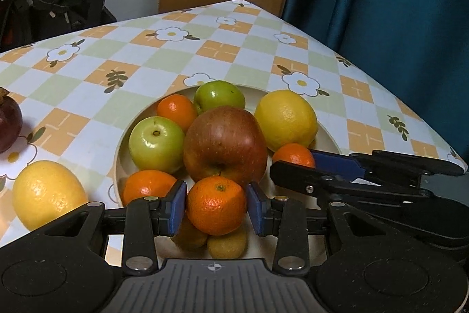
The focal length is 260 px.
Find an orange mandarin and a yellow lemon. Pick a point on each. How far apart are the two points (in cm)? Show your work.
Orange mandarin: at (216, 210), depth: about 13.0 cm
Yellow lemon: at (286, 120), depth: about 20.5 cm
Gap in the image plane: about 7.5 cm
Depth gap = 20.5 - 13.0 = 7.5 cm
Total distance = sqrt(gap in the image plane^2 + depth gap^2) = sqrt(7.5^2 + 7.5^2) = 10.6 cm
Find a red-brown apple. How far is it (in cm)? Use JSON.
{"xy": [225, 146], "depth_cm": 15.7}
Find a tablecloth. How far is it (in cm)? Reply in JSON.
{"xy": [137, 65], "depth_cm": 32.3}
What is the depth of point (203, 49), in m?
0.368
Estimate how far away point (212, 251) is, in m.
0.143
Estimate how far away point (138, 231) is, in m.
0.074
